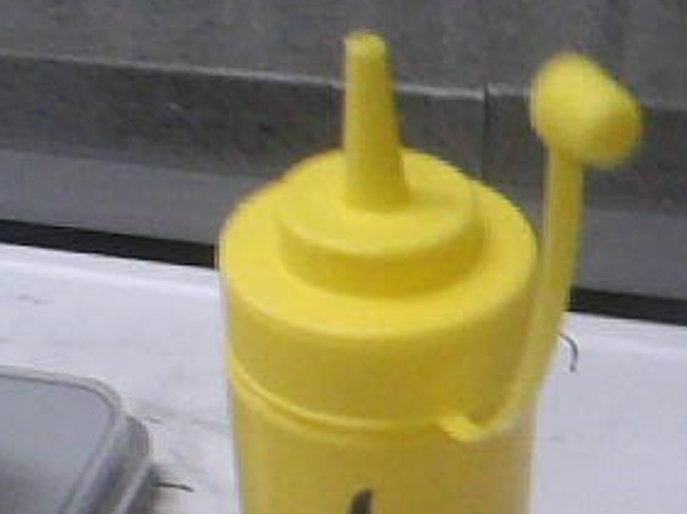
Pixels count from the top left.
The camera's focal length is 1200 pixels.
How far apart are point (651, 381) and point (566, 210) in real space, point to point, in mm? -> Roughly 305 mm.
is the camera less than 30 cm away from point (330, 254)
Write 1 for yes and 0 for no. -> 1
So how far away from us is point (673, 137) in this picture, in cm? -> Roughly 43.7 cm.
